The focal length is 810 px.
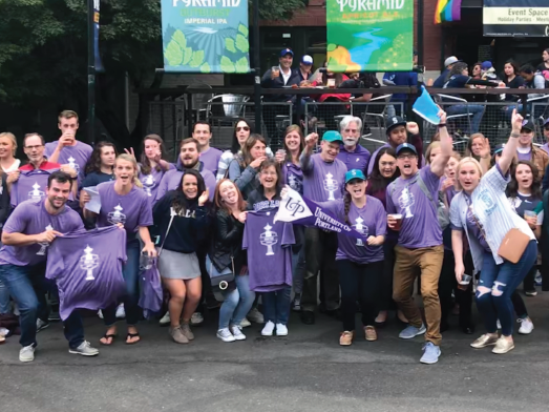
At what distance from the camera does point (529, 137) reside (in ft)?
28.1

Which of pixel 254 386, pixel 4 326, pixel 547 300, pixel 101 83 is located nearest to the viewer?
pixel 254 386

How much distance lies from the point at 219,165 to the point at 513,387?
12.0ft

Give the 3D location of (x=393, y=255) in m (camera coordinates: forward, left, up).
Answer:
(7.63, -1.11, -0.47)

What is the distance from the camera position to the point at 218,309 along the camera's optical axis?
8469 millimetres

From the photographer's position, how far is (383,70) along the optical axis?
379 inches

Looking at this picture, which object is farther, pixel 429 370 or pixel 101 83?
pixel 101 83

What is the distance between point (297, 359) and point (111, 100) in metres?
9.14

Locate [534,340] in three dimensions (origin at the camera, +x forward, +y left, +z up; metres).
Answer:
(7.32, -2.35, -1.21)

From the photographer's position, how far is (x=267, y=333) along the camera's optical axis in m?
7.50

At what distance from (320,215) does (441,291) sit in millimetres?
1459

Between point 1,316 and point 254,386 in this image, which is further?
point 1,316

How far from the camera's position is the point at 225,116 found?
1181cm

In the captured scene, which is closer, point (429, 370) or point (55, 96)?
point (429, 370)

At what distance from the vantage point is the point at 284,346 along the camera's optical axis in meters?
7.21

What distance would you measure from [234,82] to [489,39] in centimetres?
595

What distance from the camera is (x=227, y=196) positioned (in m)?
7.34

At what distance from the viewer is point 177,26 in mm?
9507

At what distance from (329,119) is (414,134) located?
3277 mm

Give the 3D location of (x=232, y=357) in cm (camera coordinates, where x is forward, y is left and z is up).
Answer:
(689, 36, -129)

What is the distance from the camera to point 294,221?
712cm

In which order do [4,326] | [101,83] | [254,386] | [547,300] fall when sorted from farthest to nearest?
[101,83]
[547,300]
[4,326]
[254,386]

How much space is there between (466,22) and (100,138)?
9.49 metres
